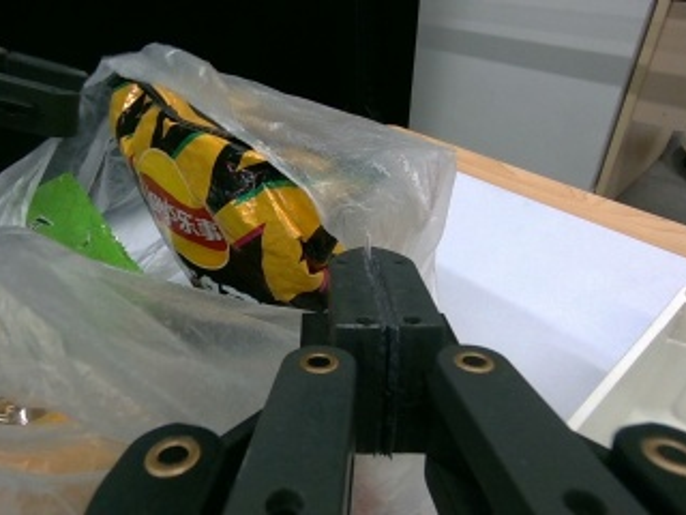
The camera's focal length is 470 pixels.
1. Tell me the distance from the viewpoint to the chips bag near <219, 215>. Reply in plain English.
The photo places the chips bag near <219, 215> at a depth of 6.6 inches.
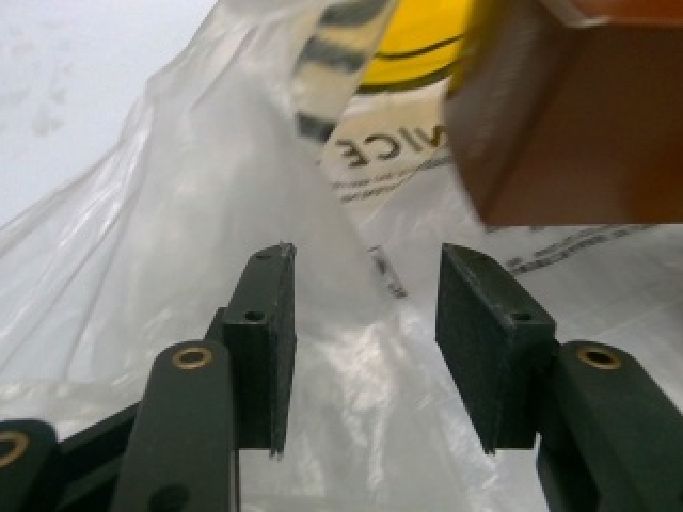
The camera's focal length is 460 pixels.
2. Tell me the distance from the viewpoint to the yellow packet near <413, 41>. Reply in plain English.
The photo places the yellow packet near <413, 41> at a depth of 8.0 inches.
